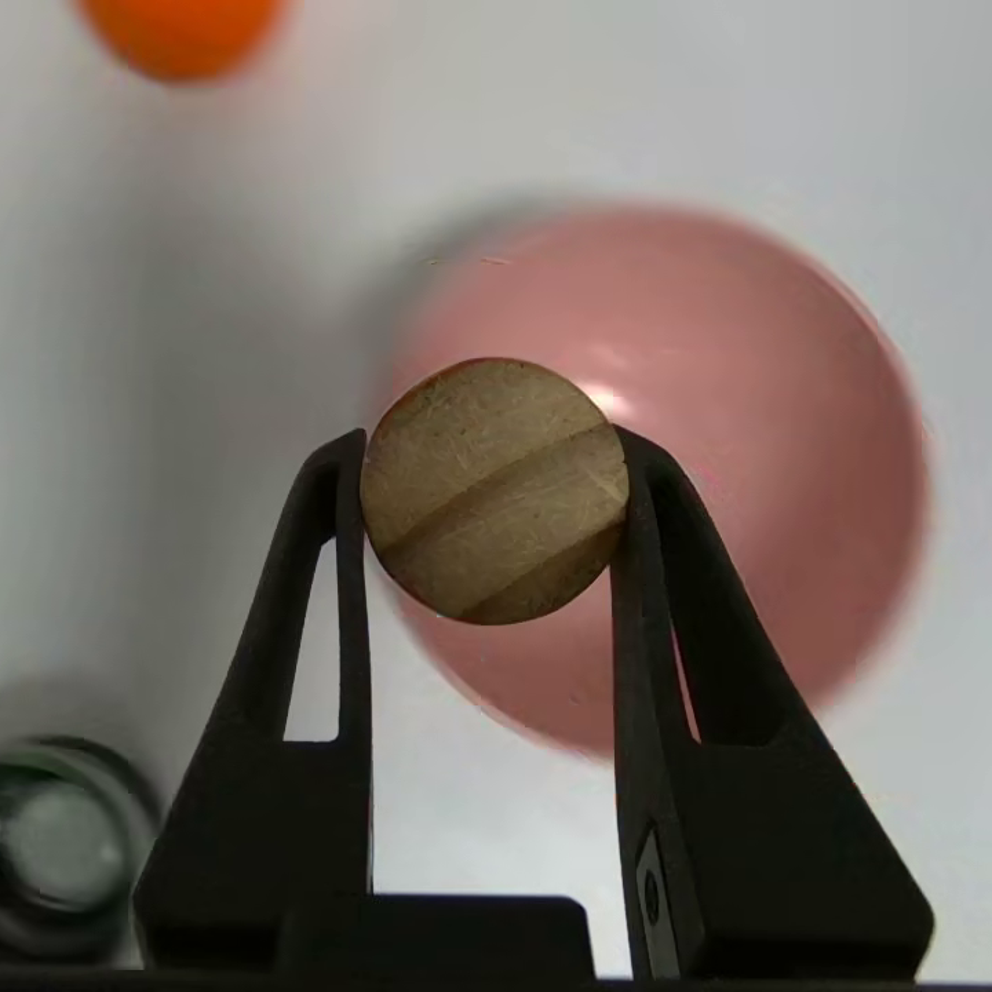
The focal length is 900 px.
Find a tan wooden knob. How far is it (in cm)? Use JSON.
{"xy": [496, 495], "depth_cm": 10.5}
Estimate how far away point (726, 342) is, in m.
0.290
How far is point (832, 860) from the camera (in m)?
0.065
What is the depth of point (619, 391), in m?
0.306
